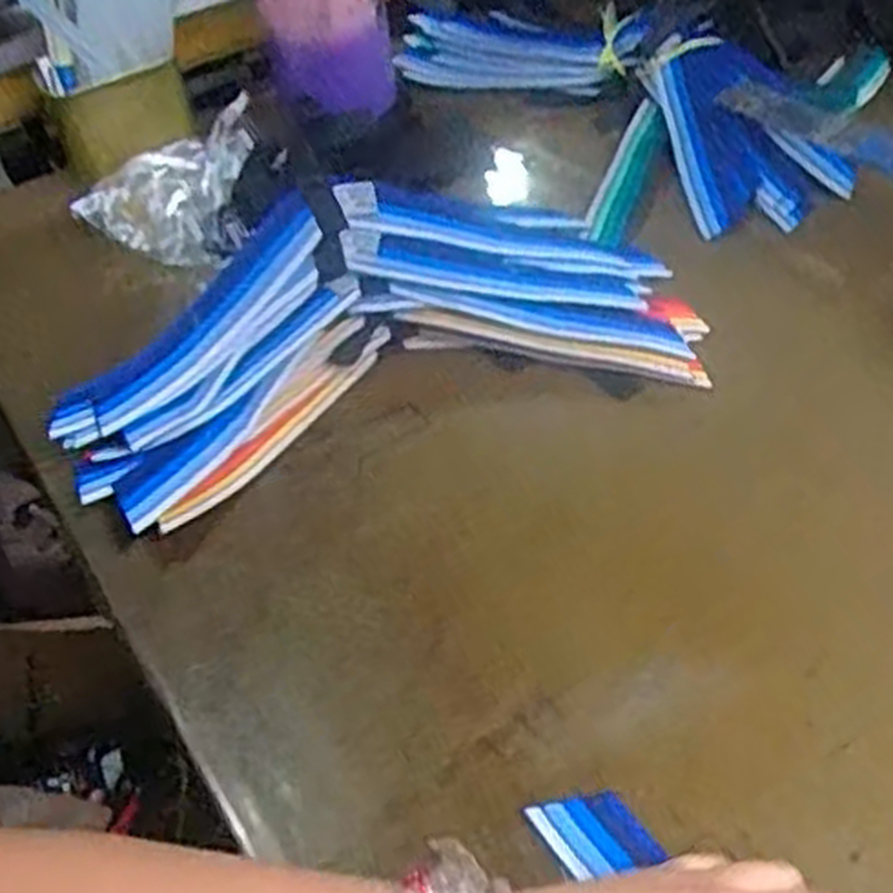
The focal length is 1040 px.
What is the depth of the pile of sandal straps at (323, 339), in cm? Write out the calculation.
Endpoints: (48, 439), (672, 273)
Actual size: about 37.3 cm
Apparent size = sqrt((672 - 48)^2 + (439 - 273)^2) = 646 px
Depth = focal length * actual size / apparent size = 1040 * 37.3 / 646 = 60.0 cm
